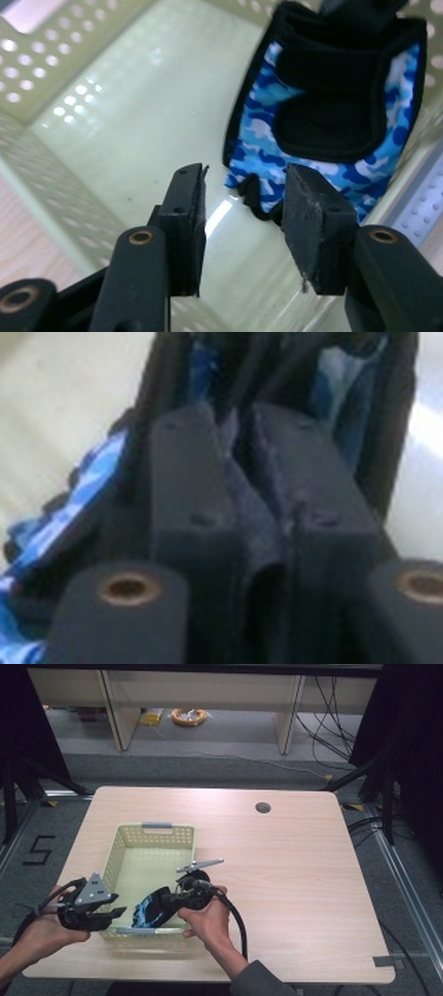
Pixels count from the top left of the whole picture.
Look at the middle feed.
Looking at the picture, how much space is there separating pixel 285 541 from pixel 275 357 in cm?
4.6

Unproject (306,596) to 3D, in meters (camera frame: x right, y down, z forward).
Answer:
(0.009, 0.010, 0.080)

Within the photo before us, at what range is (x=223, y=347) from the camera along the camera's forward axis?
0.123m

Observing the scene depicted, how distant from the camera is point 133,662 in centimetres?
6.3

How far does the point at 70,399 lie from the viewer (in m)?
0.230

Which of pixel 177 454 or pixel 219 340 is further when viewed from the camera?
pixel 219 340

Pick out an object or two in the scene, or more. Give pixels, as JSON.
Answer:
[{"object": "blue fabric", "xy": [32, 527]}]

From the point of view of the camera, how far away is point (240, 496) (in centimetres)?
9.6

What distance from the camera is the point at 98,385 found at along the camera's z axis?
0.229m

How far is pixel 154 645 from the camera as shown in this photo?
0.213 feet

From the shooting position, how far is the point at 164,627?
0.067 metres

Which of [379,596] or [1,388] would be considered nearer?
[379,596]

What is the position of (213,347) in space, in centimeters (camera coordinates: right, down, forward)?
(-0.2, -2.5, 12.4)

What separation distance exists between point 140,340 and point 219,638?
0.538 feet

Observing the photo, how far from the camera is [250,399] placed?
11.8 cm

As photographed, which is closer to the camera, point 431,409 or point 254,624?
point 254,624
